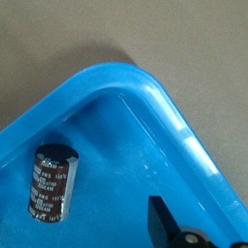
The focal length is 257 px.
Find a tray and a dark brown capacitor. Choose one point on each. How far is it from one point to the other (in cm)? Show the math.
Tray: at (153, 93), depth ≈ 14.0 cm
Dark brown capacitor: at (53, 182), depth ≈ 16.1 cm
Offset in the image plane ≈ 7.9 cm
Depth offset = 16.1 - 14.0 = 2.1 cm
Distance = sqrt(offset in the image plane^2 + depth offset^2) = sqrt(7.9^2 + 2.1^2) = 8.2 cm
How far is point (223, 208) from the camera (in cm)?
16.4
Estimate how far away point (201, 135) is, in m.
0.18
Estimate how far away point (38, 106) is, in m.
0.14
